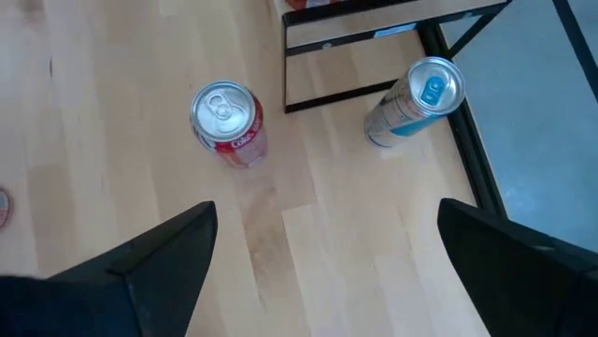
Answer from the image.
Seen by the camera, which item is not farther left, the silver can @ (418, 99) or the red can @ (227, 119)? the silver can
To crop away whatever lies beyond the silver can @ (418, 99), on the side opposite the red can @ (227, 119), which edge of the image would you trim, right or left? right
